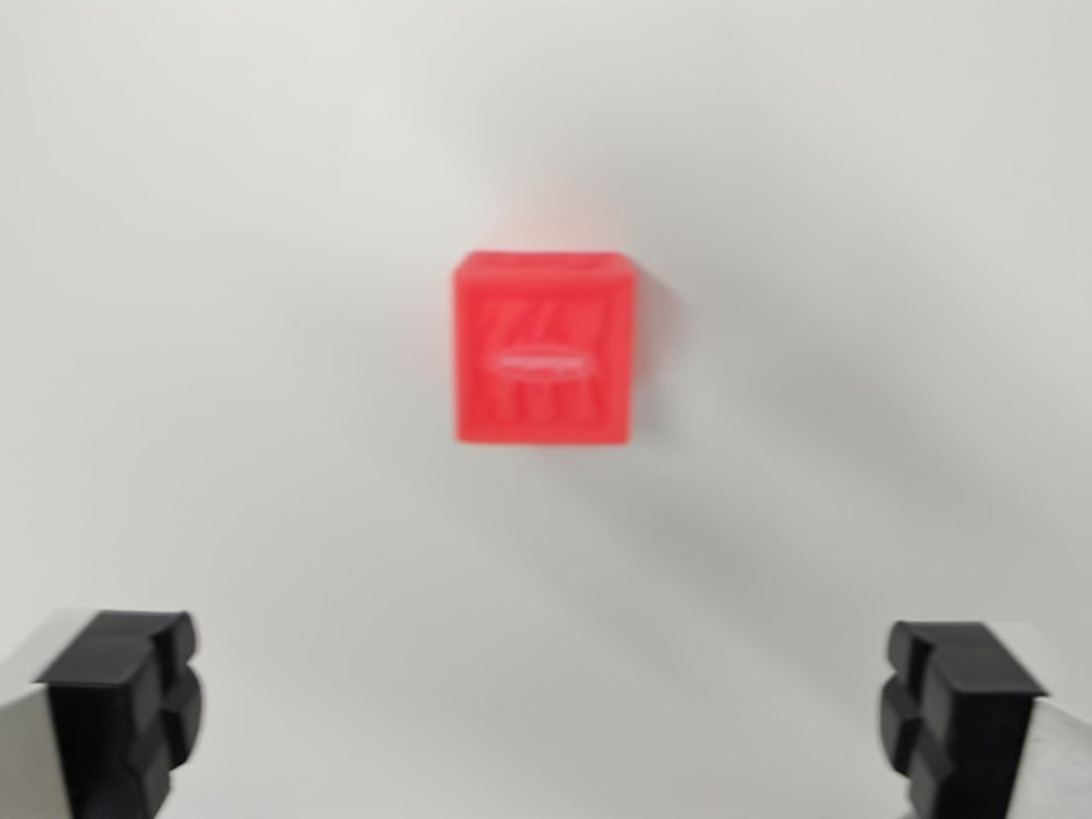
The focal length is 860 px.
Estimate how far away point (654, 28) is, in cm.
28.4
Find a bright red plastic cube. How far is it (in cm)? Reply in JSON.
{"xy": [543, 319], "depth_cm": 25.6}
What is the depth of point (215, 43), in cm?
28.5
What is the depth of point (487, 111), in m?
0.29
